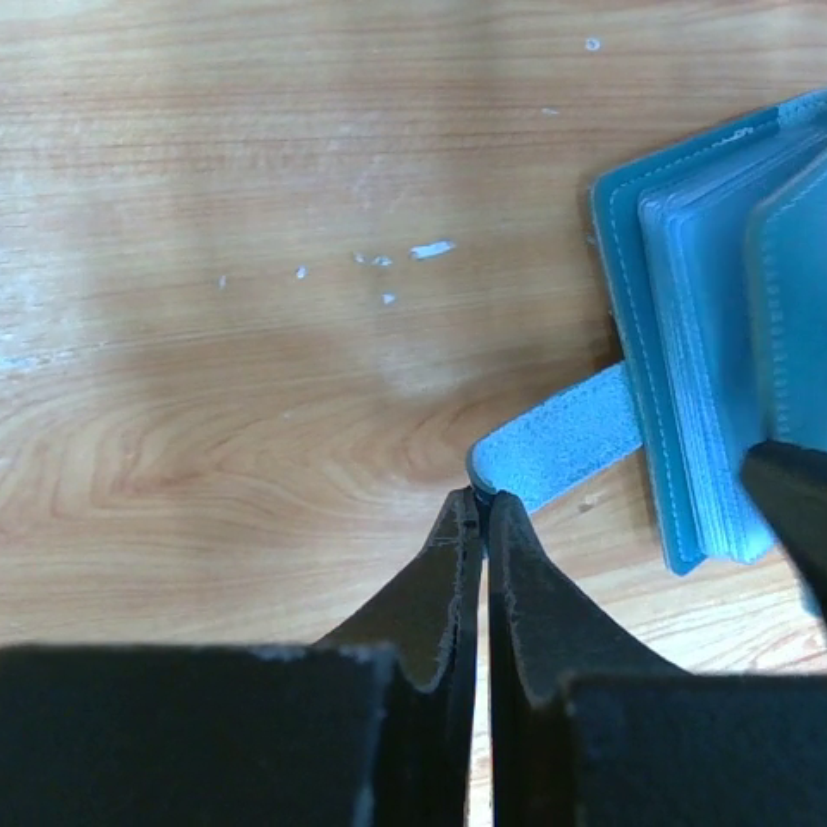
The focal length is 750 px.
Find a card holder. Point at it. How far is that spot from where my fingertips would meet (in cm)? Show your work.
Where the fingertips would meet: at (483, 508), depth ≈ 14.9 cm
Card holder: at (738, 219), depth ≈ 14.6 cm
Ahead = object depth − fingertip depth = 14.6 − 14.9 = -0.3 cm
Right of the fingertips ≈ 5.0 cm
Down from the fingertips ≈ -5.7 cm
Straight-line distance = √(ahead² + right² + down²) = √((-0.3)² + 5.0² + (-5.7)²) = 7.6 cm
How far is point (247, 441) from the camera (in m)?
0.15
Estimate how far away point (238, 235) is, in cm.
13.6
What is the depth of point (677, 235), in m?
0.14
